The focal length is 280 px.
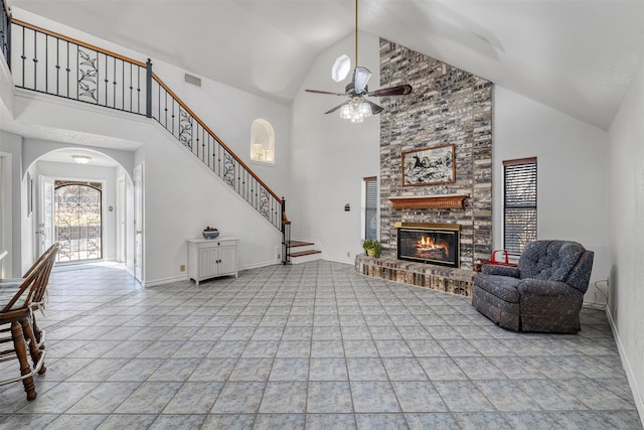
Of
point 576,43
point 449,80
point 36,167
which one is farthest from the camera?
point 36,167

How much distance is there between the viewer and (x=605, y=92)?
2744 mm

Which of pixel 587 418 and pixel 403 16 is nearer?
pixel 587 418

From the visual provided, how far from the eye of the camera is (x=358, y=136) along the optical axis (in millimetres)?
6918

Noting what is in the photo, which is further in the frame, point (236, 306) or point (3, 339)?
point (236, 306)

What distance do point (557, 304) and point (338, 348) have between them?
2.49 metres

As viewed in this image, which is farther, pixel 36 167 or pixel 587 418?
pixel 36 167

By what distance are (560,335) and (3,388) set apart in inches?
205

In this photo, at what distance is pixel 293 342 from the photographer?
2879 mm

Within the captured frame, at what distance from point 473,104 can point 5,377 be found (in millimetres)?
6817

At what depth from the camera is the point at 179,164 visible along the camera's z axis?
523 centimetres

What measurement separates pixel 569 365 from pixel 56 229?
389 inches

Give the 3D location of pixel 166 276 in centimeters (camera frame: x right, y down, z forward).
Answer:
(-288, 114, 511)

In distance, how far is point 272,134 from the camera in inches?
336

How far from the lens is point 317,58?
26.2 ft

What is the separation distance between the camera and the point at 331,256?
746 centimetres

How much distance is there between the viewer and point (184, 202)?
534cm

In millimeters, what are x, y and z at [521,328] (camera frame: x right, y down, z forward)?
(2265, 1289, 3131)

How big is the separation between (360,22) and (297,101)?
3.06 m

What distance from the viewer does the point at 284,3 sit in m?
6.00

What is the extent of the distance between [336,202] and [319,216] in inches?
29.3

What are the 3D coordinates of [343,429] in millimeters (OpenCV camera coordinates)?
(135, 1336, 1721)

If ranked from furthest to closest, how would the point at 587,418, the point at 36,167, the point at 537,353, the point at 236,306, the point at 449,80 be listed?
1. the point at 36,167
2. the point at 449,80
3. the point at 236,306
4. the point at 537,353
5. the point at 587,418
